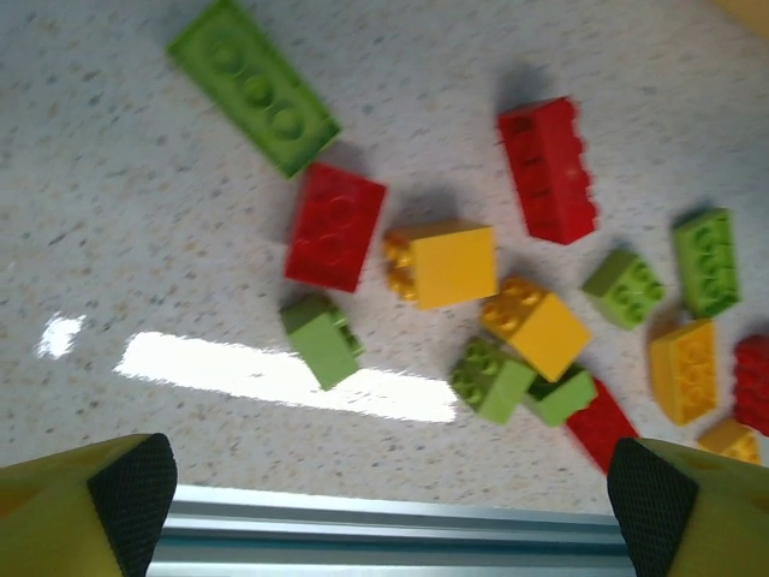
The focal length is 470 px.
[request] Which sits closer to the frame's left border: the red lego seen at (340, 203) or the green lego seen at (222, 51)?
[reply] the green lego
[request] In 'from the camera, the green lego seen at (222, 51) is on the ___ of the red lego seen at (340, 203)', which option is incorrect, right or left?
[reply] right
